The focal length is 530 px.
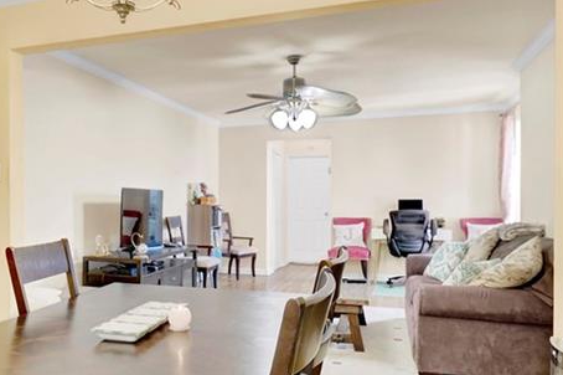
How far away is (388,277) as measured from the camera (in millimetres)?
7798

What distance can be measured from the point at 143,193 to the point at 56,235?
2.92 ft

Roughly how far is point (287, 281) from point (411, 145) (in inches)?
107

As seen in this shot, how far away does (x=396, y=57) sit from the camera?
5.15 m

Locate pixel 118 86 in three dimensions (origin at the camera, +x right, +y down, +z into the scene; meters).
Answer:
(-1.76, -1.07, 5.38)

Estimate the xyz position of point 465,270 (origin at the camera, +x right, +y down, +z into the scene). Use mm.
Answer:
(1260, 600, 4067)

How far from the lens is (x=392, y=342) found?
444 cm

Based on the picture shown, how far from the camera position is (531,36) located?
473cm

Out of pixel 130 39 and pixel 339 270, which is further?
pixel 130 39

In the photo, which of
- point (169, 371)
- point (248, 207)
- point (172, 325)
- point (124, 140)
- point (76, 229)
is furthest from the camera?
point (248, 207)

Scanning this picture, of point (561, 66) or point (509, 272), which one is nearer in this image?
point (561, 66)

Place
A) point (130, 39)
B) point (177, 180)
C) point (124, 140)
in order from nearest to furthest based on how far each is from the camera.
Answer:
1. point (130, 39)
2. point (124, 140)
3. point (177, 180)

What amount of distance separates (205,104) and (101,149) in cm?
232

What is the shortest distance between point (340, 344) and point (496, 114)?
4.98 meters

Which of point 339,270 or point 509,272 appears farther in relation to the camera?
point 509,272

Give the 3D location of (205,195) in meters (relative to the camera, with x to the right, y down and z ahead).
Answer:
(-1.16, 0.12, 7.54)

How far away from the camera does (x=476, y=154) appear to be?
8.06 m

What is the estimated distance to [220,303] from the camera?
204cm

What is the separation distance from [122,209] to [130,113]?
1.46 metres

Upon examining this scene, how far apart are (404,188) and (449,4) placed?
15.3 ft

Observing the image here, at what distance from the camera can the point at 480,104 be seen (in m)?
7.79

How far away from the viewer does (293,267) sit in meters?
8.97

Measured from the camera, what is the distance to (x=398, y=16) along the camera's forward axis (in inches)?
157
